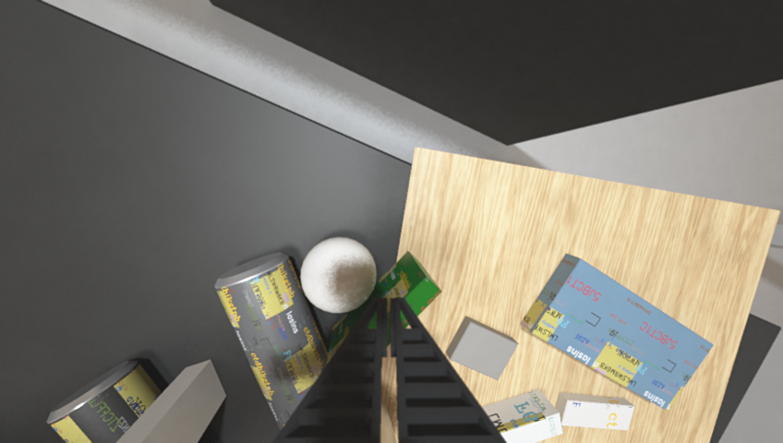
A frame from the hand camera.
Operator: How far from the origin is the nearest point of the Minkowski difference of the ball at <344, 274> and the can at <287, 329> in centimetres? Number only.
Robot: 0.4
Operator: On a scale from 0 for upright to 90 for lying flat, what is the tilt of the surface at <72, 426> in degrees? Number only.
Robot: 88
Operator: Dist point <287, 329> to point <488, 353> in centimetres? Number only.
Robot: 17.6
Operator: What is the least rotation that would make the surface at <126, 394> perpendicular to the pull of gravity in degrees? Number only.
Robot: 69
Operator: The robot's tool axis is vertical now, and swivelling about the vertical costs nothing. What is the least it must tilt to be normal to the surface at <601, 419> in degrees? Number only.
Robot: 0
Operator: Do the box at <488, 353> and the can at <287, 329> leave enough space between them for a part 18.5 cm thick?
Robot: No.
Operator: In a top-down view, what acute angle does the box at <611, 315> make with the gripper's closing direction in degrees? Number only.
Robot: 32
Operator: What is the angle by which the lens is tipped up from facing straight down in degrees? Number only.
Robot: 10
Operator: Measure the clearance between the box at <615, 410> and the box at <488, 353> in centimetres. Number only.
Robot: 7.6
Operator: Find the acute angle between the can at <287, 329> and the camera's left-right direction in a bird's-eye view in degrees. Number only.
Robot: 72
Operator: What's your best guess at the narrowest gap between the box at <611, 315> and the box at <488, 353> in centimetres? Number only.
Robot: 1.5
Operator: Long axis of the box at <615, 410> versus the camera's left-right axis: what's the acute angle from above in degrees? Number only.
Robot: 10
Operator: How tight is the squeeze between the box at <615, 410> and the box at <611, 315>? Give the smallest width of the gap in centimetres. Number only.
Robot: 1.3
